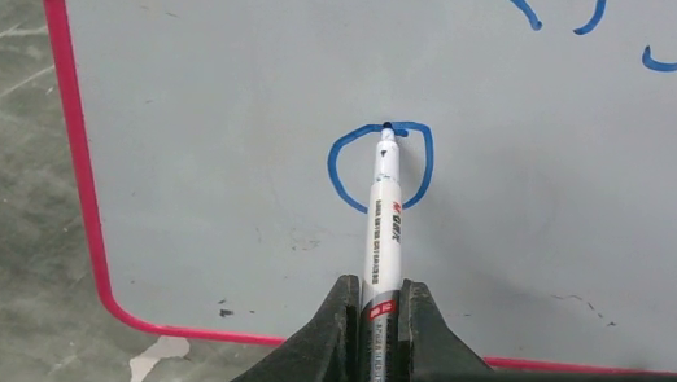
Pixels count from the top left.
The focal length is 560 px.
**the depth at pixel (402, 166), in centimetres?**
Roughly 20.4 cm from the viewpoint.

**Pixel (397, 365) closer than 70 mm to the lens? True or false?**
false

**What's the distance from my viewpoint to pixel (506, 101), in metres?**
That's 0.186 m.

